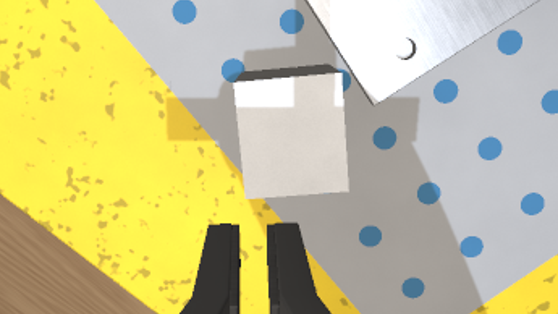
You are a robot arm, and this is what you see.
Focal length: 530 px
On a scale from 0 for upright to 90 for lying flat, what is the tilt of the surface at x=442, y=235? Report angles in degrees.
about 90 degrees
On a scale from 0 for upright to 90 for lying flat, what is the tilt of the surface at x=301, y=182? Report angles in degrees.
about 90 degrees
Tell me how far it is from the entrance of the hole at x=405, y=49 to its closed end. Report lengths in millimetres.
about 7 mm
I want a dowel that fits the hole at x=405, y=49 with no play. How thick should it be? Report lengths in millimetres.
about 10 mm
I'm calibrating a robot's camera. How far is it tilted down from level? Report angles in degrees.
about 76 degrees
